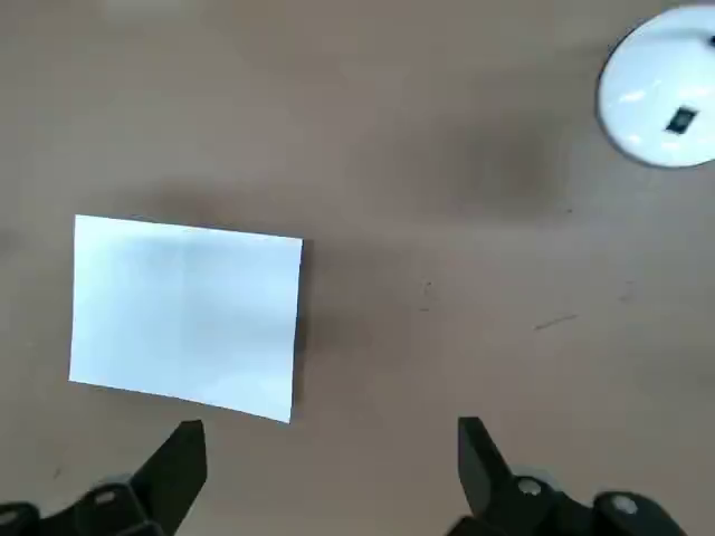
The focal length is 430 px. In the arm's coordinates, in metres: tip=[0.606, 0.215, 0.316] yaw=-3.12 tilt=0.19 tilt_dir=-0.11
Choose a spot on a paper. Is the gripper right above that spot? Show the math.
Paper: at (187, 309)
Spot straight below the gripper: (408, 294)
Error right in the image ≈ -0.258 m
Error up in the image ≈ -0.022 m
Image right, in the arm's axes = (cos(yaw), sin(yaw)) = (cos(-3.12), sin(-3.12)) = (-1.000, -0.022)
Image up, in the arm's axes = (-sin(yaw), cos(yaw)) = (0.022, -1.000)
Move = error right × image right + error up × image up = -0.258 × (-1.000, -0.022) + (-0.022) × (0.022, -1.000) = (0.258, 0.028) m
New position = tip + move = (0.606, 0.215) + (0.258, 0.028) = (0.864, 0.243) m
Distance to move = √(0.258² + 0.028²) = 0.260 m
Lined up (within 0.02 m)? 0.260 ≥ 0.02, so no
